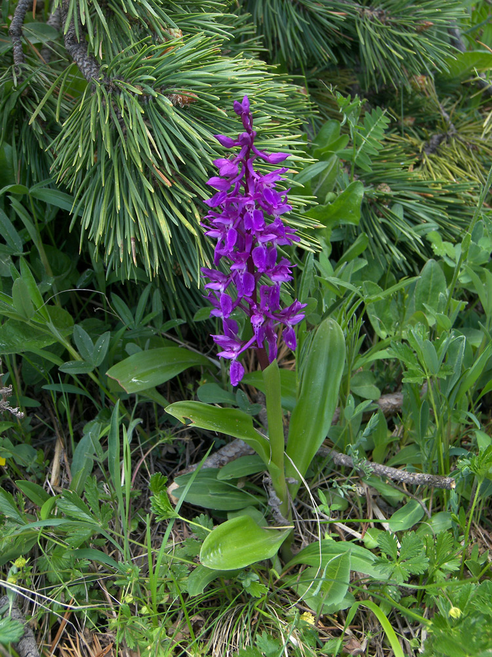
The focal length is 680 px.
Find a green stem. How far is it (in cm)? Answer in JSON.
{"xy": [276, 435], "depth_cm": 29.7}
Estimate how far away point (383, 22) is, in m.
0.411
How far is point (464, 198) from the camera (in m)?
0.426
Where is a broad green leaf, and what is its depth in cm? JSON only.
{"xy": [315, 399], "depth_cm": 31.9}
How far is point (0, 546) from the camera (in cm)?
29.0
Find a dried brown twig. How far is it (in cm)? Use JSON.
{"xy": [338, 457], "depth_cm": 33.4}
